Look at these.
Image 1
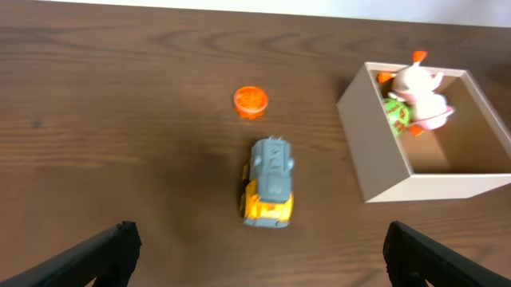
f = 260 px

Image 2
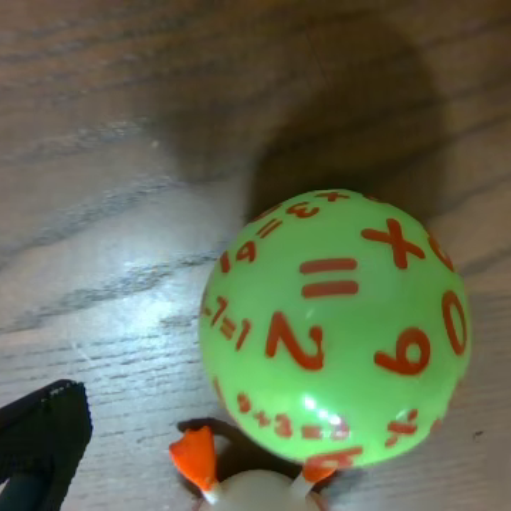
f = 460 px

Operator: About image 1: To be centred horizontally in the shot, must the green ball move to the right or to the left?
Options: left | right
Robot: left
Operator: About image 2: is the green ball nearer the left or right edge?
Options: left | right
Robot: right
